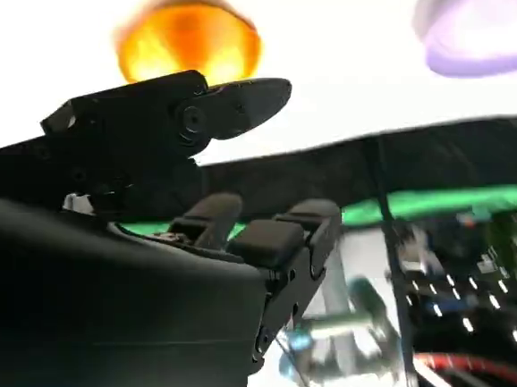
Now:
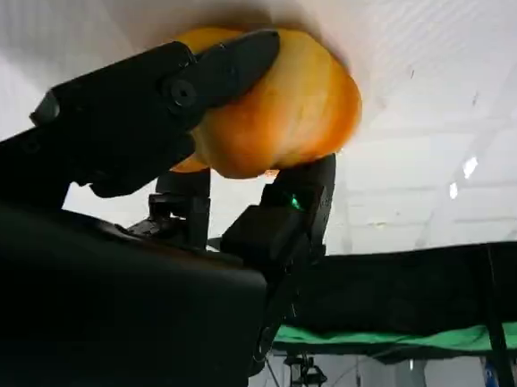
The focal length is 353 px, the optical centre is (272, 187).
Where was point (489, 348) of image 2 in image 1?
[381, 218]
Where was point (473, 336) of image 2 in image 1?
[369, 209]
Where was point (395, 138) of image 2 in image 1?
[295, 61]
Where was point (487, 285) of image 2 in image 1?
[378, 169]
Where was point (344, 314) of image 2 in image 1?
[271, 205]
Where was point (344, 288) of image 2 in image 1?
[270, 185]
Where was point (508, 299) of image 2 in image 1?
[392, 178]
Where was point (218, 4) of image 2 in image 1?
out of view
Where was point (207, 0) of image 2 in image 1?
out of view
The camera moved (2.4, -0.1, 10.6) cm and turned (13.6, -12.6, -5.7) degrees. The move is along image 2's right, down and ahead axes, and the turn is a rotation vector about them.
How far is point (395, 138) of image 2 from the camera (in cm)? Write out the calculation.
In image 1: (295, 61)
Lens distortion: small
Corrected for the turn = (295, 61) rotated by (-13.6, 12.6, 5.7) degrees = (381, 153)
Shift in y = 153 - 138 = 15 px
Pixels from centre = 153 - 187 = -34 px
Depth = (focal length × move down - pixels from centre × move ahead) / shift = (353 × (-0.1) - (-34) × 10.6) / 15 = (-35.3 - (-360.4)) / 15 = 325.1 / 15 = 21.7 cm
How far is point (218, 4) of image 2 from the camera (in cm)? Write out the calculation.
In image 1: out of view, so can't triangulate
Depth ≈ 13.2 cm
